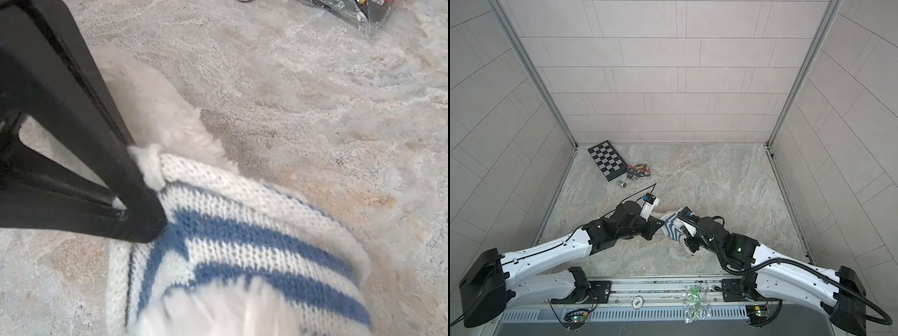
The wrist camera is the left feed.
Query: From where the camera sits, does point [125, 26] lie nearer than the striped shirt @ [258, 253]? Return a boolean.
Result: false
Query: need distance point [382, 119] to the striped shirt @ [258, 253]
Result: 26.9 centimetres
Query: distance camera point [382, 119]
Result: 35.2 centimetres
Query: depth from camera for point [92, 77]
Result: 13.2 centimetres
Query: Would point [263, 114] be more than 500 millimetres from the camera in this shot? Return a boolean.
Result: false
